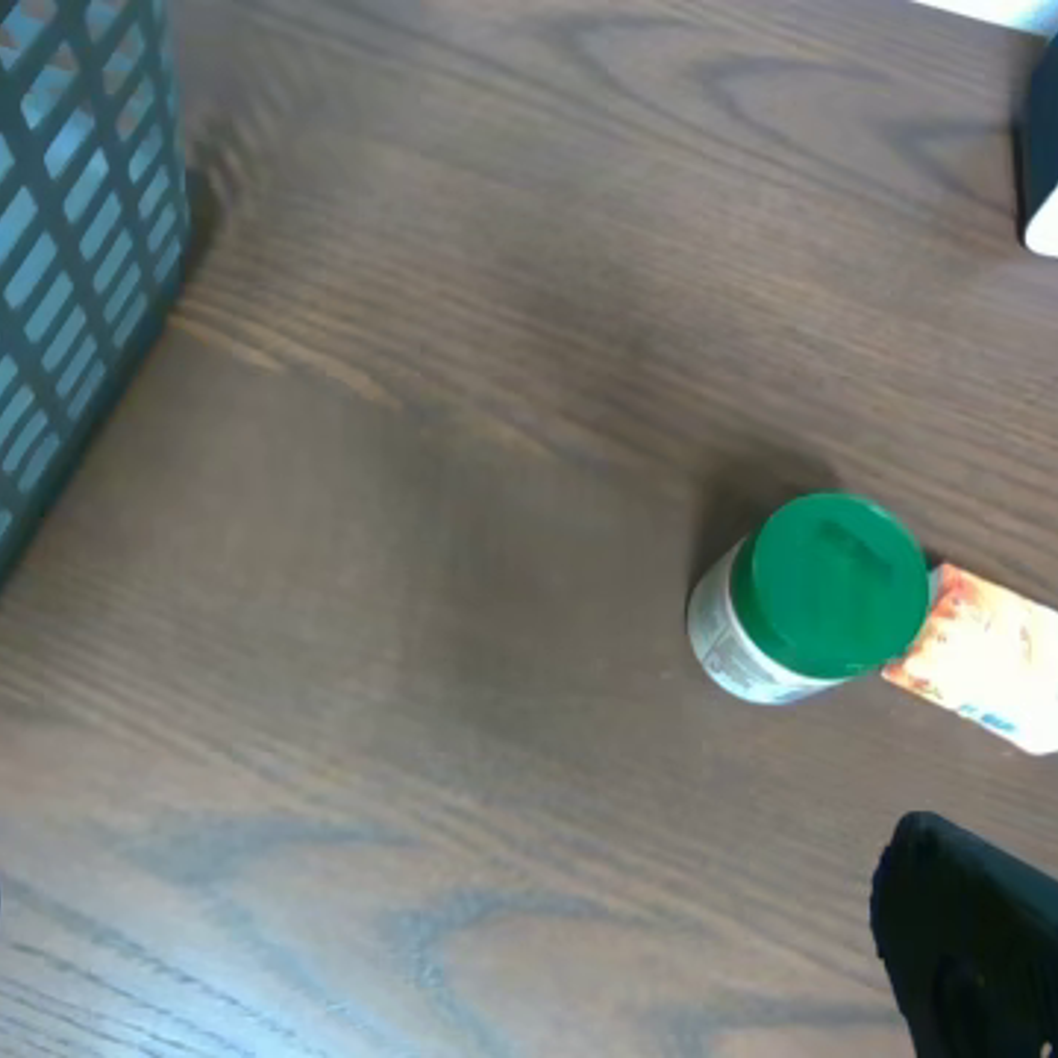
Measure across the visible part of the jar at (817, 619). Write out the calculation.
True span ≈ 6.3 cm
Edge pixels: (768, 521), (848, 681)
Span in pixels = √((848 - 768)² + (681 - 521)²) = 179 px
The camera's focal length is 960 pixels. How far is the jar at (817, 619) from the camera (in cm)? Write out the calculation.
Distance = focal length × true span / span in pixels = 960 × 6.3 / 179 = 33.8 cm
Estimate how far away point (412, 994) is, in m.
0.37
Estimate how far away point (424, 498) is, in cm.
43.4
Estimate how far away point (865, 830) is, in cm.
39.6
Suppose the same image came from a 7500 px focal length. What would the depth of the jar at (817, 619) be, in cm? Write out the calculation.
Distance = focal length × true span / span in pixels = 7500 × 6.3 / 179 = 264.0 cm
